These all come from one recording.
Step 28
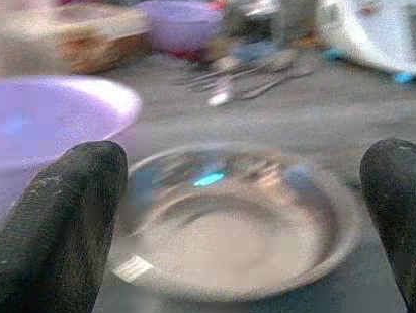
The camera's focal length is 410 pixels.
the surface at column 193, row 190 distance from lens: 27.9 cm.
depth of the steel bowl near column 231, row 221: 26.6 cm.
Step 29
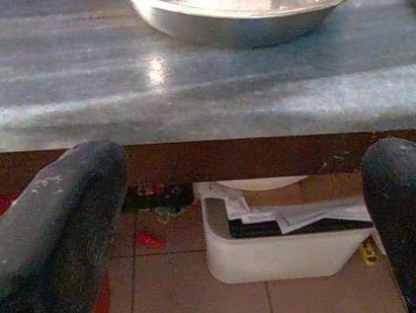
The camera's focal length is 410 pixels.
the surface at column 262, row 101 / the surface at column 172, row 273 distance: 73.3 cm.
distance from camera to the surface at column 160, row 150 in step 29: 18.3 cm.
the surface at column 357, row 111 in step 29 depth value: 18.3 cm.
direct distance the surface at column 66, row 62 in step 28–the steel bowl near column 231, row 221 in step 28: 33.5 cm.
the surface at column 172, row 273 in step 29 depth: 86.0 cm.
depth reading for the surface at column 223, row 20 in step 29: 17.3 cm.
